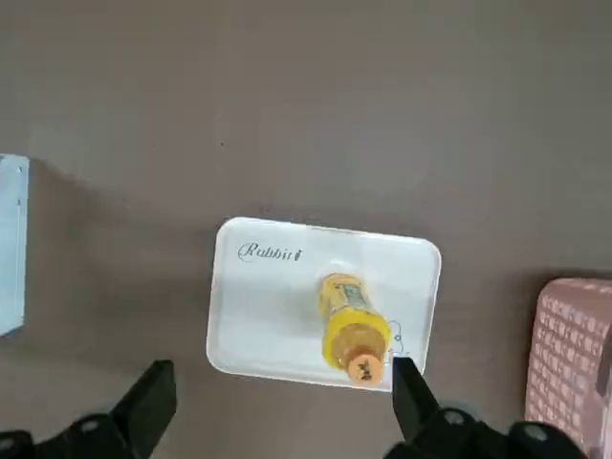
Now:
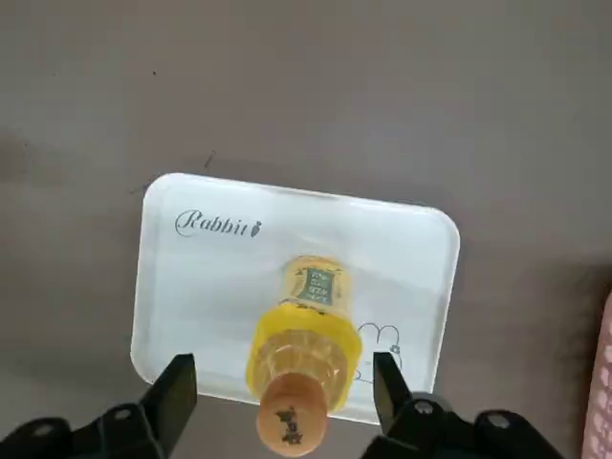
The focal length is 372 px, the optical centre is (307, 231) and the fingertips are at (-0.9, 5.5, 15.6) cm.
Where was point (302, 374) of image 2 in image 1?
[366, 345]
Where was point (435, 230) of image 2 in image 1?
[424, 254]
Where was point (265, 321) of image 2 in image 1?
[334, 319]
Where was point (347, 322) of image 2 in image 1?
[381, 317]
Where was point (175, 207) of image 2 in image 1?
[238, 241]
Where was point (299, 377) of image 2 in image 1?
[365, 347]
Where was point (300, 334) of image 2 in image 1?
[358, 325]
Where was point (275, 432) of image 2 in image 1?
[358, 375]
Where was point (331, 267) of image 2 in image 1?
[355, 281]
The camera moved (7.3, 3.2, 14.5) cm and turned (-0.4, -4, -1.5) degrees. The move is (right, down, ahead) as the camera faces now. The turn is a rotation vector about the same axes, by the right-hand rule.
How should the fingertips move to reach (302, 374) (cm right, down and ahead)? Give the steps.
In image 1: (366, 345)
Lens distortion: small
Without the rotation = (366, 345) rotated by (0.4, 4, 1.5) degrees = (390, 346)
Shift in x = 390 - 302 = 88 px
Pixels from centre = 390 - 307 = 83 px
Depth = (focal length * move right - pixels from centre * move ahead) / shift = (372 * 7.3 - 83 * 14.5) / 88 = (2715.6 - 1203.5) / 88 = 1512.1 / 88 = 17.2 cm
Right of the camera = (x - centre x) * depth / focal length = (302 - 307) * 17.2 / 372 = -0.2 cm
Down from the camera = (y - centre y) * depth / focal length = (374 - 231) * 17.2 / 372 = 6.6 cm
From the fingertips = (right, down, depth) - fingertips = (-0.2, 6.6, 17.2) - (-0.9, 5.5, 15.6) = (0.7, 1.1, 1.6) cm
Between the fingers? no
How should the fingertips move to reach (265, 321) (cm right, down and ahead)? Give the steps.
In image 1: (334, 319)
Lens distortion: small
Without the rotation = (334, 319) rotated by (0.4, 4, 1.5) degrees = (358, 318)
Shift in x = 358 - 265 = 93 px
Pixels from centre = 358 - 307 = 51 px
Depth = (focal length * move right - pixels from centre * move ahead) / shift = (372 * 7.3 - 51 * 14.5) / 93 = (2715.6 - 739.5) / 93 = 1976.1 / 93 = 21.2 cm
Right of the camera = (x - centre x) * depth / focal length = (265 - 307) * 21.2 / 372 = -2.4 cm
Down from the camera = (y - centre y) * depth / focal length = (321 - 231) * 21.2 / 372 = 5.1 cm
From the fingertips = (right, down, depth) - fingertips = (-2.4, 5.1, 21.2) - (-0.9, 5.5, 15.6) = (-1.5, -0.4, 5.6) cm
Between the fingers? no
